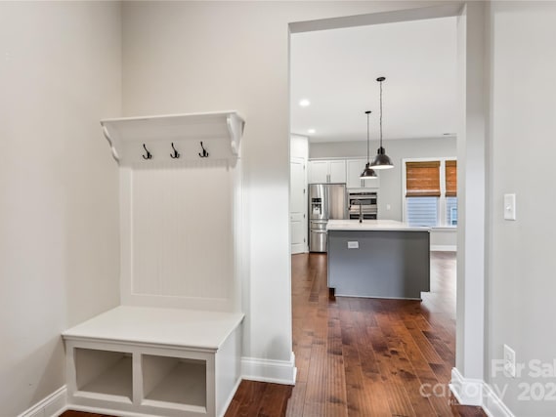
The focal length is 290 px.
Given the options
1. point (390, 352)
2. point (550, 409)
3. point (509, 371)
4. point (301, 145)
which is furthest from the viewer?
point (301, 145)

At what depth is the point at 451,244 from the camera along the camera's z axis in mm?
7217

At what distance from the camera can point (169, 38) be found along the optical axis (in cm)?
209

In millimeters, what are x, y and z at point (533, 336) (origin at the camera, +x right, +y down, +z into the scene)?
(1128, 566, 1297)

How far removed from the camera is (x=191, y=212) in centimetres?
203

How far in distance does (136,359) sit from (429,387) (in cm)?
179

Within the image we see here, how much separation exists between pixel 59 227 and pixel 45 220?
91mm

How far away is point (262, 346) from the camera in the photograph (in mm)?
1973

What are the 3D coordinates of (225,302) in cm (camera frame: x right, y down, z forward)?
(-35, 63, 198)

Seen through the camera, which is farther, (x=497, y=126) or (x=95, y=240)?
(x=95, y=240)

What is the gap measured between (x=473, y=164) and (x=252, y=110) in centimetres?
139

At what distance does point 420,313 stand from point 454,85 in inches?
123

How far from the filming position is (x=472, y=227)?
170cm

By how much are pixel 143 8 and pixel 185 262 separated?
72.5 inches

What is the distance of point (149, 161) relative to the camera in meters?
2.08

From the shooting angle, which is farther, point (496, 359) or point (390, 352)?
point (390, 352)

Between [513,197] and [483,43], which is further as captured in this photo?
[483,43]

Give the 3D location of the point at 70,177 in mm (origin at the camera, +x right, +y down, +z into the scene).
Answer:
(-1198, -181, 1709)

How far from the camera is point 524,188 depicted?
136 cm

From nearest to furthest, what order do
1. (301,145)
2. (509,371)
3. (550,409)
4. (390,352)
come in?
(550,409) < (509,371) < (390,352) < (301,145)

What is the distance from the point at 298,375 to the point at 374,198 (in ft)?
19.3

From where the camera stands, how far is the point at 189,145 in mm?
2009

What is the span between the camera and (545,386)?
48.0 inches
